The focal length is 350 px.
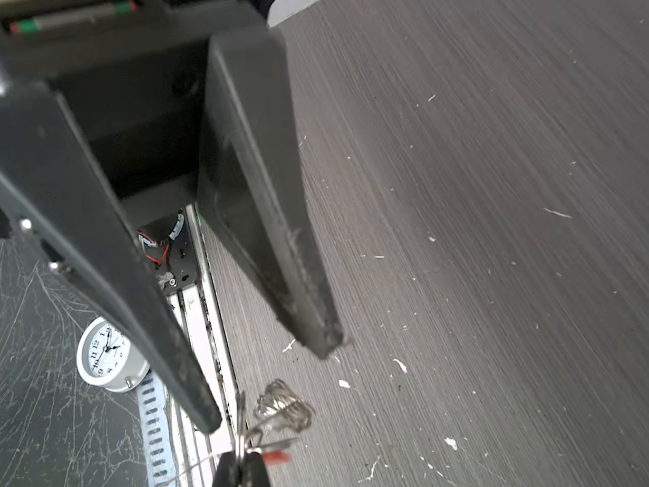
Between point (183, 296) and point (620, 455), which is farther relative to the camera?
point (183, 296)

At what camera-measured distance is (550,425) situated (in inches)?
14.12

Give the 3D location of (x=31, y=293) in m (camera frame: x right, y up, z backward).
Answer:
(-0.453, -0.072, -0.457)

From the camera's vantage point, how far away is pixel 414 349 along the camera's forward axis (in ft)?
1.279

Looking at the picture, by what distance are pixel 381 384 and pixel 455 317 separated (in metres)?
0.098

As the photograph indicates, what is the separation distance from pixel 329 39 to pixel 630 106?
1.156 ft

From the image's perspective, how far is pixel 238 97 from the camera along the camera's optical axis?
0.091m

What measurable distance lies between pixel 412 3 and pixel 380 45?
7.2 centimetres

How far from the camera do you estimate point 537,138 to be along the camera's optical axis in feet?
1.511

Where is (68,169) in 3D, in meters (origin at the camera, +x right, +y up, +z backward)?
(-0.055, 0.015, -0.067)

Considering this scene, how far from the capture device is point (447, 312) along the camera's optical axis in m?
0.401

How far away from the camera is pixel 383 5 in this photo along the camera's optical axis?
565 mm

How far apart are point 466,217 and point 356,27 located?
313 mm

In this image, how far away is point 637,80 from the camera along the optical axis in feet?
1.547

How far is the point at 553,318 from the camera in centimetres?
39.2

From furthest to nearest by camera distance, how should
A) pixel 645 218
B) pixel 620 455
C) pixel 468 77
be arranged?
pixel 468 77
pixel 645 218
pixel 620 455

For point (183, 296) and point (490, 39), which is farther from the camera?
point (490, 39)

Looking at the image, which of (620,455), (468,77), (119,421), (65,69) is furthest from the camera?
(468,77)

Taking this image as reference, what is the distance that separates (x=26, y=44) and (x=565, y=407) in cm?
44.0

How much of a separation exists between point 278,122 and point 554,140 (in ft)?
1.458

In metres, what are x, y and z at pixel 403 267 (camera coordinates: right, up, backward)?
(0.080, -0.027, -0.422)

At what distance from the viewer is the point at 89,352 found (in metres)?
0.377

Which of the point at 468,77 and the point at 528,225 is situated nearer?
the point at 528,225
